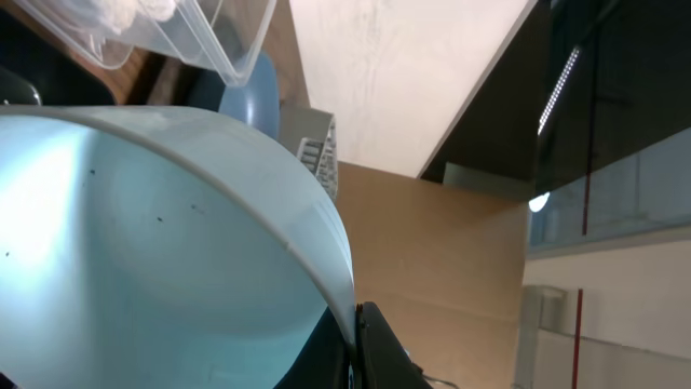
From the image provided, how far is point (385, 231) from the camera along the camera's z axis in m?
1.219

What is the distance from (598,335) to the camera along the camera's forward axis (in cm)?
215.8

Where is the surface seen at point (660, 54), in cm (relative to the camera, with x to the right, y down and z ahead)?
(121.6, -54.8, 135.6)

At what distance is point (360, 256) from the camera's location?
3.917ft

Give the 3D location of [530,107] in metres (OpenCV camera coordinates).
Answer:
(0.444, -0.214, 0.851)

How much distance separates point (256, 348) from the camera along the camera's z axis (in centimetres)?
14.7

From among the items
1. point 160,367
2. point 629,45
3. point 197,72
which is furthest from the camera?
point 629,45

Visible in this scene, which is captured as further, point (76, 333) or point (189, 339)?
point (189, 339)

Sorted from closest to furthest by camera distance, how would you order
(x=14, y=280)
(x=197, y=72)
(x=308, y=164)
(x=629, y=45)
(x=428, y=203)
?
(x=14, y=280), (x=197, y=72), (x=308, y=164), (x=428, y=203), (x=629, y=45)

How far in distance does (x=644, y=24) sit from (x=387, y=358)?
1.907 metres

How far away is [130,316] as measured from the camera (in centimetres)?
13.2

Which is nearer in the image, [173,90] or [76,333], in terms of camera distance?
[76,333]

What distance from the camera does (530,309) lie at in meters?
2.571

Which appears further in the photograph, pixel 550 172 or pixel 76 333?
pixel 550 172

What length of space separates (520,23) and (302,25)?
0.360 metres

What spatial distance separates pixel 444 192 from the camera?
1271 mm

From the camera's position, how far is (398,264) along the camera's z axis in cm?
119.6

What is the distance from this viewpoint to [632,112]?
144.6 centimetres

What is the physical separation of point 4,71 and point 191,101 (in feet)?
0.497

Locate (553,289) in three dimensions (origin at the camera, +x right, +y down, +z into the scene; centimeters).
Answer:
(144.6, 66.3, 245.9)

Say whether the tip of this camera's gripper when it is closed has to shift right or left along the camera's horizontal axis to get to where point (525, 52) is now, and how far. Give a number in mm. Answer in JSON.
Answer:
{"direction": "right", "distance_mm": 318}

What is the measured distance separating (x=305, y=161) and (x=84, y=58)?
426 millimetres

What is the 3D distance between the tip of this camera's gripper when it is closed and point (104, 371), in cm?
9.3

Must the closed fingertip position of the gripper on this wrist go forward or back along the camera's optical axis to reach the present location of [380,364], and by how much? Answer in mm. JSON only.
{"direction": "back", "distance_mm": 35}

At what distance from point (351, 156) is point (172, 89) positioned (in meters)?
0.892

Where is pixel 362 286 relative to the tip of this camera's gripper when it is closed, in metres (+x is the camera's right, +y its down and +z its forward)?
(0.046, 0.272, 1.074)

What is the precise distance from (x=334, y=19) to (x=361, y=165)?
2.315 feet
